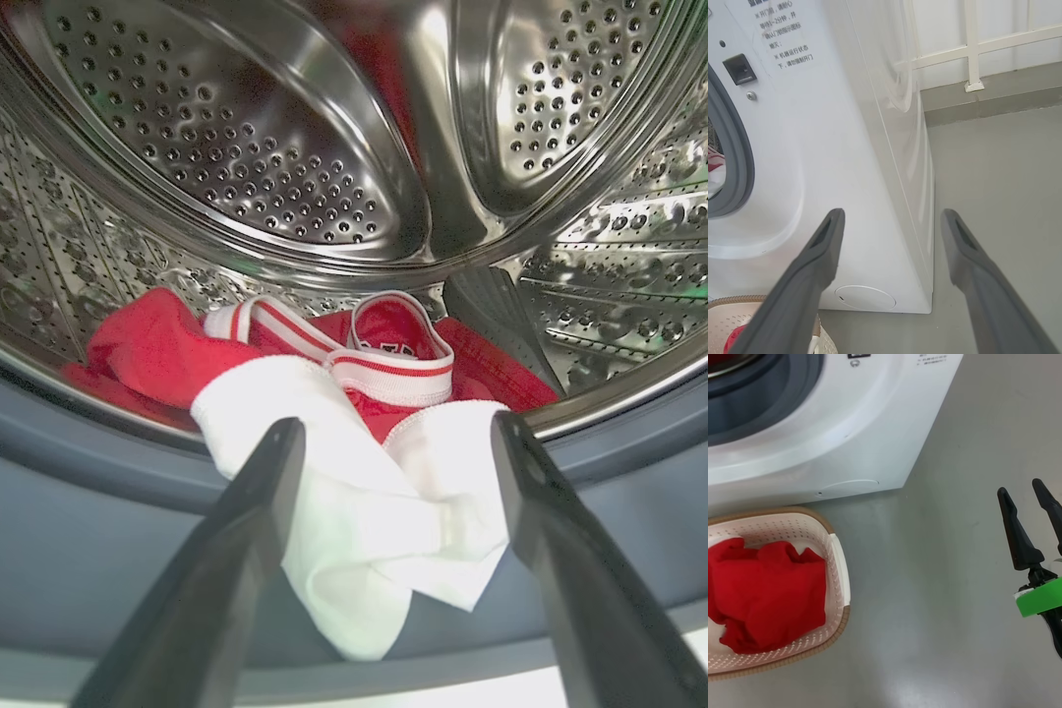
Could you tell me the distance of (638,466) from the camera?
7.04 inches

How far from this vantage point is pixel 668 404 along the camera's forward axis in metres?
0.18

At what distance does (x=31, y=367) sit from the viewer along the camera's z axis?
0.555ft

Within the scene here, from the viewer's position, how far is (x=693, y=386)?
0.18 m

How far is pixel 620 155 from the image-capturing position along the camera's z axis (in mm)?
322

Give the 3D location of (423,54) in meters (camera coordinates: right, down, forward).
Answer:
(0.045, -0.193, 0.295)

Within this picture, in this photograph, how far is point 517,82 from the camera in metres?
0.31

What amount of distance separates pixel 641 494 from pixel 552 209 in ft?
0.84

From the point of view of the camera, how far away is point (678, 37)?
0.27 metres

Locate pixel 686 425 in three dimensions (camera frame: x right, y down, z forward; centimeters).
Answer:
(13.1, 2.9, 17.4)

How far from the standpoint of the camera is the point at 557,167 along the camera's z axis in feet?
1.12

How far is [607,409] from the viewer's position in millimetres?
199

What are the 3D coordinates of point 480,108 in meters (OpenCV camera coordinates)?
(0.088, -0.171, 0.318)
